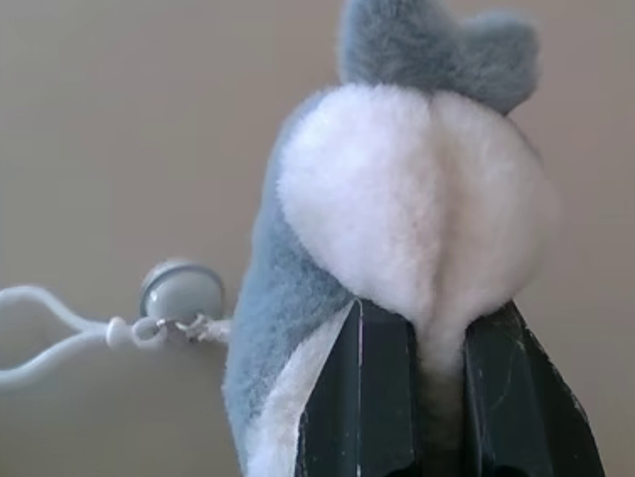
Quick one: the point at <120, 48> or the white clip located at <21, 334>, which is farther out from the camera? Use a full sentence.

Looking at the white clip located at <21, 334> and the point at <120, 48>, the one further back is the point at <120, 48>.

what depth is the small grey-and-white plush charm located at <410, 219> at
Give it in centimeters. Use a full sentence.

Seen from the camera, the small grey-and-white plush charm located at <410, 219> lies at a depth of 10.2cm.

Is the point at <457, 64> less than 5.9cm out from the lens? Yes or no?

no

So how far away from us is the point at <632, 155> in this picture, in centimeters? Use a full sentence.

In this image, the depth of the point at <632, 155> is roughly 20.4cm.

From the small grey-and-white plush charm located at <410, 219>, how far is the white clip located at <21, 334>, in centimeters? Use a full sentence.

Between the small grey-and-white plush charm located at <410, 219> and the white clip located at <21, 334>, the distance is 12.7cm.

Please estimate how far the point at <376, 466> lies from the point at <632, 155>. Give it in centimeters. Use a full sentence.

The 3D distance between the point at <376, 466> and the point at <632, 155> comes to 16.7cm.

